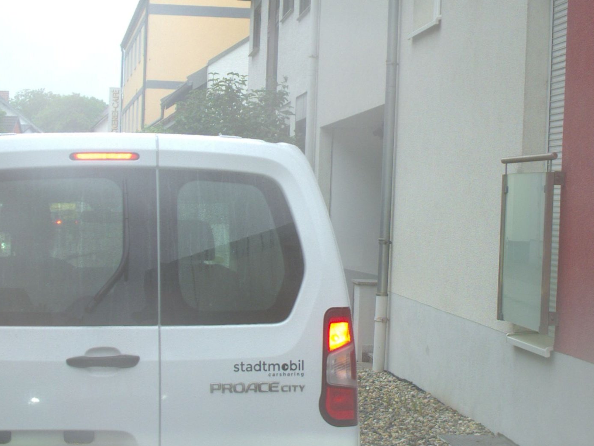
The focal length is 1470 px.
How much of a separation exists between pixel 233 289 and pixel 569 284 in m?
3.91

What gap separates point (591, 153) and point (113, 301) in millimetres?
4068

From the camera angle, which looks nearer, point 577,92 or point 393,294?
point 577,92

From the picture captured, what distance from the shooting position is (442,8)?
43.5 ft

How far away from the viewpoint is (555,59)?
9412mm

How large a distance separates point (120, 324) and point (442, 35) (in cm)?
796

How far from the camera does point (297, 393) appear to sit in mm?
5007

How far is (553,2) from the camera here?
31.0ft

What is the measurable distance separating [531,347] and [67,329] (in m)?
4.76

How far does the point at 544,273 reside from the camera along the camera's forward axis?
903cm

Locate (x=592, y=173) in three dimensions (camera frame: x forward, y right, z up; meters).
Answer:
(8.23, 1.64, 0.27)

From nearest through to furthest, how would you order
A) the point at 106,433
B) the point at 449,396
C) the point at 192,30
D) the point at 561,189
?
the point at 106,433 → the point at 561,189 → the point at 449,396 → the point at 192,30

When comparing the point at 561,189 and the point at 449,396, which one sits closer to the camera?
the point at 561,189

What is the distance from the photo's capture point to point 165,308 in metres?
4.96

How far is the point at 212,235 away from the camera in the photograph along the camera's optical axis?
503cm

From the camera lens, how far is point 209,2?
5420 centimetres

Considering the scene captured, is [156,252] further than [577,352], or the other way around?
[577,352]

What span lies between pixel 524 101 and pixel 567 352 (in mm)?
1942

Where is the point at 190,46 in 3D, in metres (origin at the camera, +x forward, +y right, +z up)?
(54.13, -3.92, 6.47)

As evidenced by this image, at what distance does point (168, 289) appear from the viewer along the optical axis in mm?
4961

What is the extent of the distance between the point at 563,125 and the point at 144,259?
4981 millimetres

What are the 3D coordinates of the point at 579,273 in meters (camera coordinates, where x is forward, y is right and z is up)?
(8.41, 1.61, -0.29)

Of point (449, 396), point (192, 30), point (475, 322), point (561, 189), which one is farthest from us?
point (192, 30)
